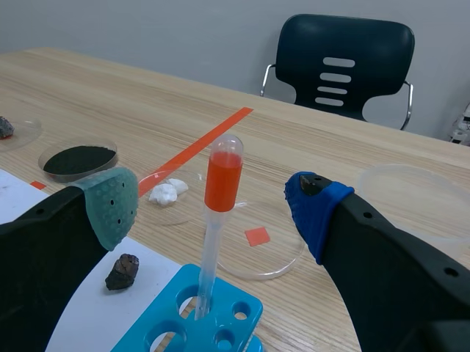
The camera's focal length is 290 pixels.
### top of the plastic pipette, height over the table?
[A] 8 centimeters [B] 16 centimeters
[B]

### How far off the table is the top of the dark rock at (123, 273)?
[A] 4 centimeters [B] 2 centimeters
[B]

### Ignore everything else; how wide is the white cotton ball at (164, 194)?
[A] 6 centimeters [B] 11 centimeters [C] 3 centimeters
[C]

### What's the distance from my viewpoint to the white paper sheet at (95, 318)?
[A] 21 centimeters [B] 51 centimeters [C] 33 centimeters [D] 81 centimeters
[A]

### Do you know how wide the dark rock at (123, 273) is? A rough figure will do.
2 centimeters.

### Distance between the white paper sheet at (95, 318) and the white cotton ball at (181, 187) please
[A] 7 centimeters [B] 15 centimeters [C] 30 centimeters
[B]

